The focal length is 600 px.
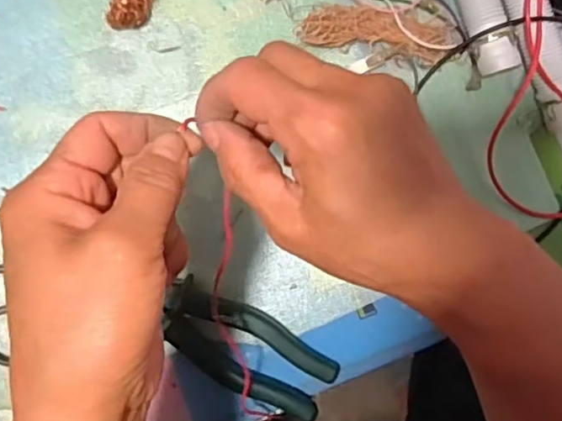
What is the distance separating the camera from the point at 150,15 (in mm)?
453

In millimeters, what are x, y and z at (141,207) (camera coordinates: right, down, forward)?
(-50, -2, 226)

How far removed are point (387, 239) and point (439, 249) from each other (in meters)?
0.023

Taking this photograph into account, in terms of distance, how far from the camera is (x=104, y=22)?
0.449m

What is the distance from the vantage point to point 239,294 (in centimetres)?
46.5

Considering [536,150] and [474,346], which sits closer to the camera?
[474,346]

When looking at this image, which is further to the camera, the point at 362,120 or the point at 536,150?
the point at 536,150

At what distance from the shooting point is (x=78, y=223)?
0.230 m

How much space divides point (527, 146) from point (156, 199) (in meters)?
0.341

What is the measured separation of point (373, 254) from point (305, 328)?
0.242 meters

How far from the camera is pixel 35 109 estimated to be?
45.5cm

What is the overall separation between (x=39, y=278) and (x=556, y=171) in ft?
1.312

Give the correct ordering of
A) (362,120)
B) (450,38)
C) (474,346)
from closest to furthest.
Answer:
1. (362,120)
2. (474,346)
3. (450,38)

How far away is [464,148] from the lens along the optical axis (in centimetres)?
46.4

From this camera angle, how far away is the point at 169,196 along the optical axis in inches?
9.33

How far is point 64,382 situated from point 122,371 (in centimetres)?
1.8

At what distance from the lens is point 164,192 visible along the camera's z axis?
236mm

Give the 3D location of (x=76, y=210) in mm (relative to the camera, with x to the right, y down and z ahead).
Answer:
(-75, -1, 231)

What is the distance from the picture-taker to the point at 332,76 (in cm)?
23.0

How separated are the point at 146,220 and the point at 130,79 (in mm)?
259

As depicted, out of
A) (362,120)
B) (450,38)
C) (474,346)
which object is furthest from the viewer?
(450,38)

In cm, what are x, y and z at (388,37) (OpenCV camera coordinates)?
(8.2, -13.2, 43.8)
